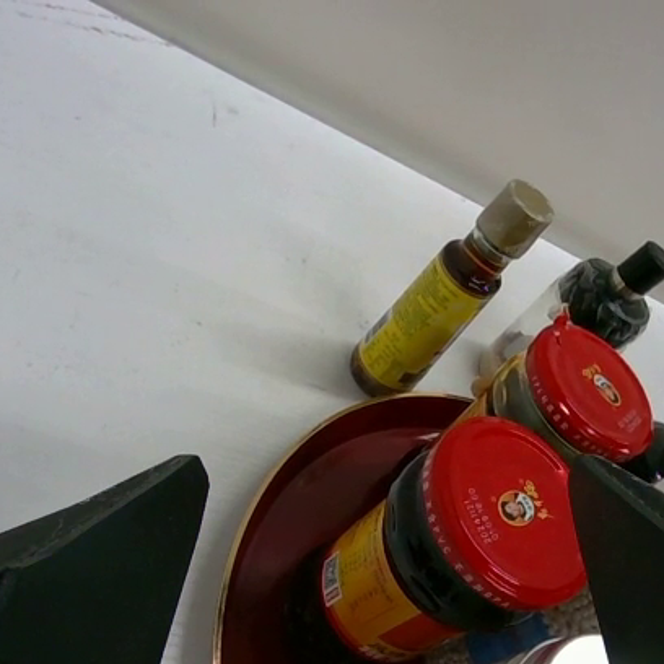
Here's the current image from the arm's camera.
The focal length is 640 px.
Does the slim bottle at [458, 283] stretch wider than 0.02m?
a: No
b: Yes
b

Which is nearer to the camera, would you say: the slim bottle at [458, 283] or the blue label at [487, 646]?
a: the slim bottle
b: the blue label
b

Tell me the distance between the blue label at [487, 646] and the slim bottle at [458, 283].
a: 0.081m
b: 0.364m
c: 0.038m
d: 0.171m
d

